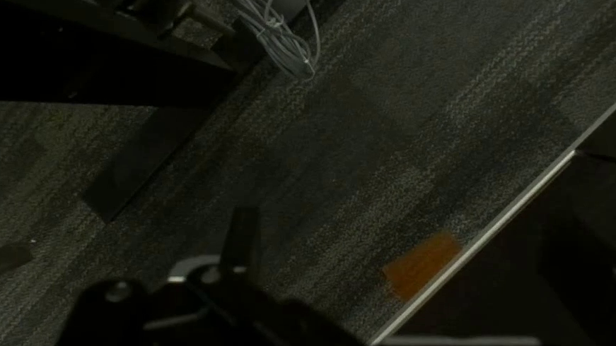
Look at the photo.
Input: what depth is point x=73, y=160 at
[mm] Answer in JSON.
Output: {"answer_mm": 953}
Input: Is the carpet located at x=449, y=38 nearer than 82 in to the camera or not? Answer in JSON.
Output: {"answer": true}
